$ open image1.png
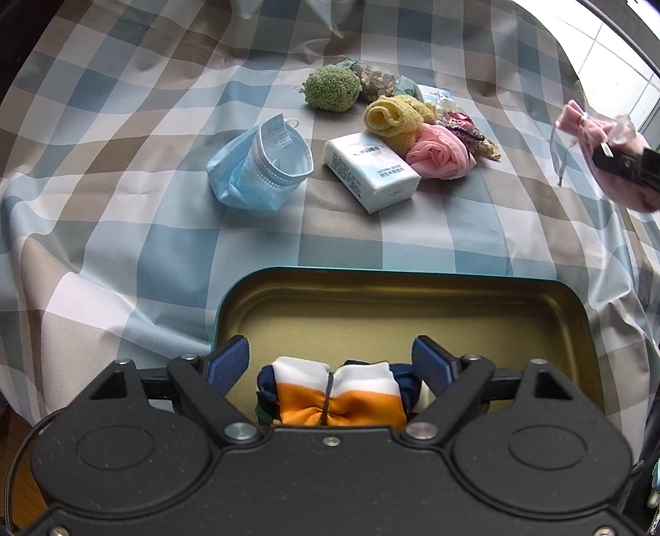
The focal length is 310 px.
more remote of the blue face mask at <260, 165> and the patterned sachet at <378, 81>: patterned sachet
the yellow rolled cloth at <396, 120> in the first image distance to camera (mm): 251
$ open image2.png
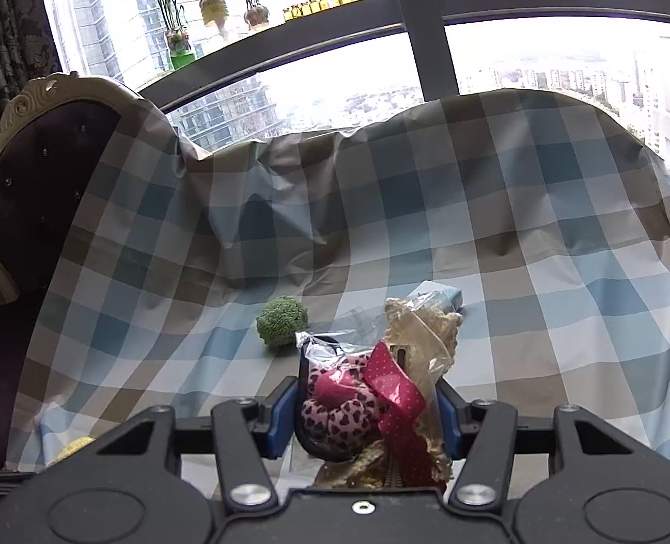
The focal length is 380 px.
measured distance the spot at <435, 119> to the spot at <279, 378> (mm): 438
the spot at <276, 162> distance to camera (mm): 659
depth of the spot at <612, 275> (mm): 381
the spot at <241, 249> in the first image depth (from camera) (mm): 221
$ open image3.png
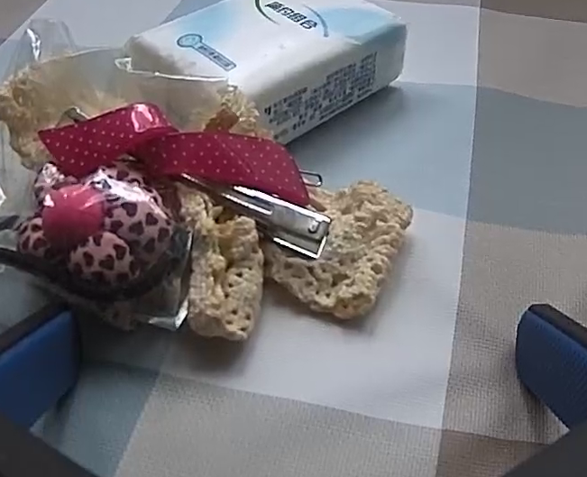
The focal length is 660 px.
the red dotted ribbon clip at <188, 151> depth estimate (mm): 157
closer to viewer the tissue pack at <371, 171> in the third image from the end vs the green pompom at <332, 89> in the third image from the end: tissue pack
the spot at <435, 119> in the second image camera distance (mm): 557
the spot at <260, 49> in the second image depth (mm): 721
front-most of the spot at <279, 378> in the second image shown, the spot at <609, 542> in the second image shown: spot at <609, 542> in the second image shown
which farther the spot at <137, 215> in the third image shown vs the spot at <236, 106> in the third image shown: spot at <236, 106> in the third image shown
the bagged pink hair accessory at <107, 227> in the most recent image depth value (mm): 145
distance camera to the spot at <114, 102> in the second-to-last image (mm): 627
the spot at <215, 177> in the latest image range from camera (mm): 159
